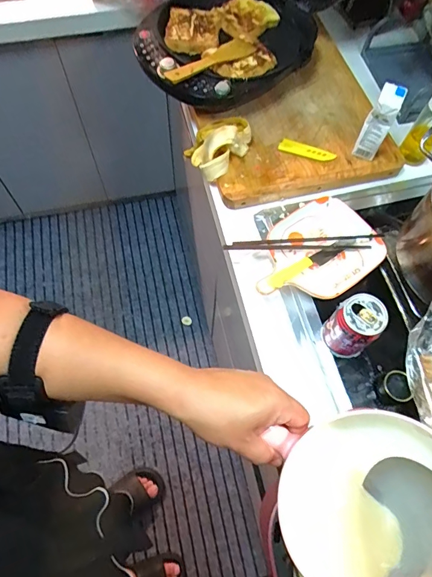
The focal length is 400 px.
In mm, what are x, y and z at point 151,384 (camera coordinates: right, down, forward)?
(-50, 74, 309)

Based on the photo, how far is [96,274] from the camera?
1.54m

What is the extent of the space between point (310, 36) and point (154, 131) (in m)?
0.81

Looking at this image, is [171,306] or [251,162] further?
[171,306]

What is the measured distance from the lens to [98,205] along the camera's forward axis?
165.4cm

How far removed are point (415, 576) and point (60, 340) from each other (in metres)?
0.34

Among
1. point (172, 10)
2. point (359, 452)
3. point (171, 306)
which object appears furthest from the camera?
point (171, 306)

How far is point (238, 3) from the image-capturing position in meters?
0.84

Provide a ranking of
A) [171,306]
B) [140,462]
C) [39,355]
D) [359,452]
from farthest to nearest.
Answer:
1. [171,306]
2. [140,462]
3. [359,452]
4. [39,355]

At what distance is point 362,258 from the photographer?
662 mm

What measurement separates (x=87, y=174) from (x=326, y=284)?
1265mm

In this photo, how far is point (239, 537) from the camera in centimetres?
116.1

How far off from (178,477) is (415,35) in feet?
4.46

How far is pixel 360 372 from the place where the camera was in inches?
23.50

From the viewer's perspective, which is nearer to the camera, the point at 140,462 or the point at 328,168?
the point at 328,168

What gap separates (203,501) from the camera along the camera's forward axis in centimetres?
119.9

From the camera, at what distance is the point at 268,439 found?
0.34m

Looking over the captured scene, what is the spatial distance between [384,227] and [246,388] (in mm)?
491

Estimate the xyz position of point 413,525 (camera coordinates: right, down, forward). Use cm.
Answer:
(16.1, 19.3, 32.5)

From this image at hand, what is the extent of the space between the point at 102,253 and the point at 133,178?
12.69 inches

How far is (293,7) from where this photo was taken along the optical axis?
0.81 metres

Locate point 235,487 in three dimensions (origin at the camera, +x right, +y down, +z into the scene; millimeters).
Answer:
(58, 608, 1215)

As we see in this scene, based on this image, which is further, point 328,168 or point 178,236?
point 178,236
